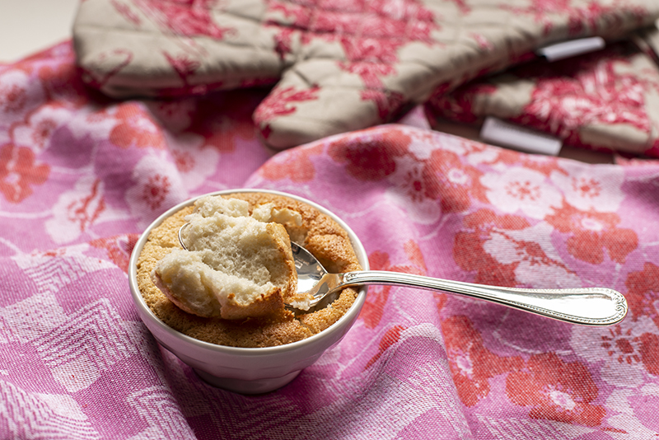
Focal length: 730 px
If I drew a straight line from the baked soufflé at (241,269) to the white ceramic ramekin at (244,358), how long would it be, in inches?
About 1.4 in.

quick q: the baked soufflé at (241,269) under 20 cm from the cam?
no

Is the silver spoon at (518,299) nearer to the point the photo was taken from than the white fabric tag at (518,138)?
yes

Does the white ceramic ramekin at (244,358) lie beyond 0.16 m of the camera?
yes

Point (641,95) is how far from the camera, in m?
Its depth is about 0.464 m.

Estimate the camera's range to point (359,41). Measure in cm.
Its depth is about 46.4 cm.

